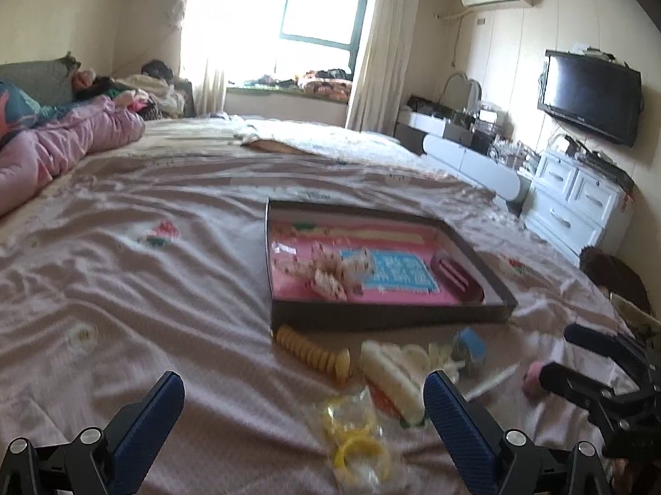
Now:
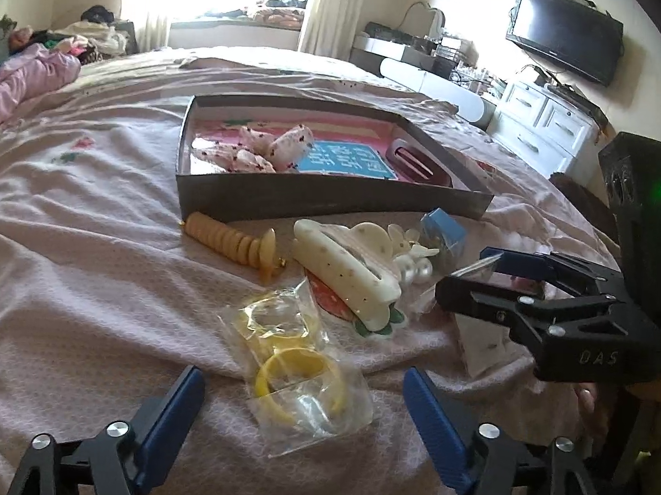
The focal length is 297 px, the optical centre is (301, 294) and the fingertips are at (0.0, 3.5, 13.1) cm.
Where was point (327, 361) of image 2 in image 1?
[381, 447]
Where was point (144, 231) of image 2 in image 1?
[243, 337]
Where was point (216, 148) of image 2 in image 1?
[295, 265]
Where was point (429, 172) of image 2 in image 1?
[465, 283]
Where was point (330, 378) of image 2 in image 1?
[382, 457]
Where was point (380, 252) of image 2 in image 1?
[421, 369]
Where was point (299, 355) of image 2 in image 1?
[364, 442]
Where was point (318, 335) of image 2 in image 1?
[375, 428]
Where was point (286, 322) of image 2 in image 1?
[356, 420]
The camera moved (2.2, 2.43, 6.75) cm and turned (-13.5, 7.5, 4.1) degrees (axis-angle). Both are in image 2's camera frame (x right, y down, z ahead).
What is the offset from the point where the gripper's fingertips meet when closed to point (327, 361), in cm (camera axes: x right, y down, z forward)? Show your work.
Match in image 1: (381, 447)
Lens distortion: too large to triangulate
Depth ≈ 12.1 cm
Right of the camera = (x - centre x) × depth / focal length = (327 - 301) × 12.1 / 297 = 1.1 cm
Down from the camera = (y - centre y) × depth / focal length = (361 - 294) × 12.1 / 297 = 2.7 cm
From the fingertips = (right, down, depth) - fingertips = (1.1, 2.7, 12.1) - (0.0, 3.5, 13.1) = (1.1, -0.8, -1.0) cm
If I closed now, would that point be between the fingertips? yes
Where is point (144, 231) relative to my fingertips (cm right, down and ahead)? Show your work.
Match in image 1: (243, 337)
Lens distortion: too large to triangulate
Depth ≈ 17.4 cm
Right of the camera ≈ -10.4 cm
Down from the camera ≈ -4.2 cm
From the fingertips = (right, down, depth) - fingertips = (-10.4, -4.2, 17.4) - (0.0, 3.5, 13.1) = (-10.4, -7.7, 4.3) cm
If I closed now, would that point be between the fingertips? no
